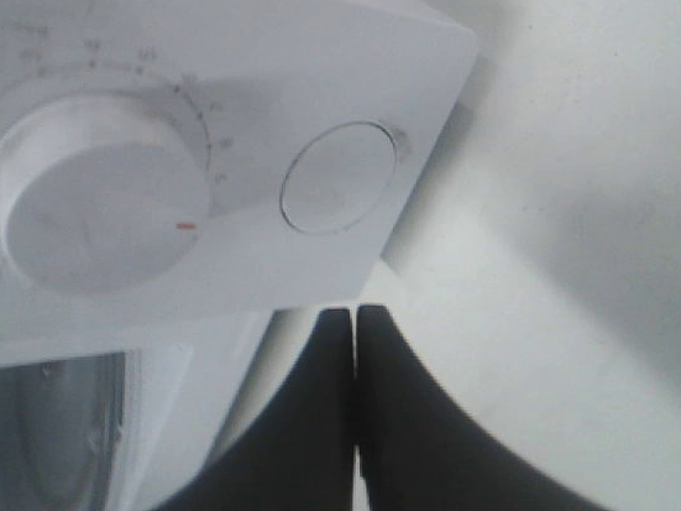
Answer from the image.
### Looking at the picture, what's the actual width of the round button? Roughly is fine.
Approximately 3 centimetres.

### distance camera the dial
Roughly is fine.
Maybe 11 centimetres.

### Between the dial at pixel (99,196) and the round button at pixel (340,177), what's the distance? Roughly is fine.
roughly 6 centimetres

